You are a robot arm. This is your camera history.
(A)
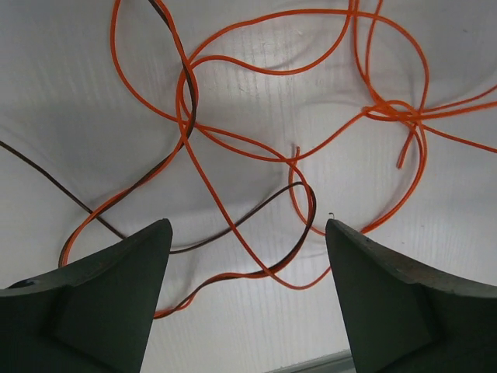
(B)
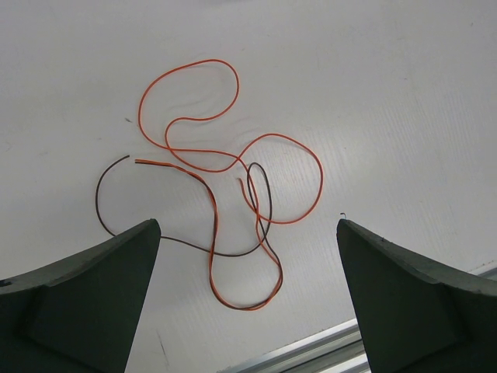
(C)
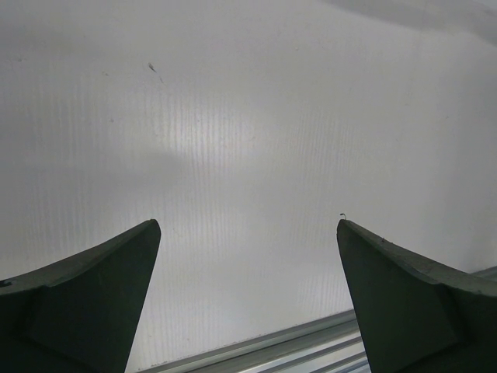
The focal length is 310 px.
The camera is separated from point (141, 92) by 23.0 centimeters.
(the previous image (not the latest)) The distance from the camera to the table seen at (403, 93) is 31.4 centimeters.
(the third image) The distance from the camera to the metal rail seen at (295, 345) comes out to 37.4 centimeters.
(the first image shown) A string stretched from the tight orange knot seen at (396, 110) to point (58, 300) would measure 17.7 centimeters.
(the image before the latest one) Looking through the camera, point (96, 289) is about 9.1 centimeters away.
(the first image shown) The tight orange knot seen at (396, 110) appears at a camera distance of 17.1 centimeters.
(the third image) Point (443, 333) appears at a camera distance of 6.8 centimeters.
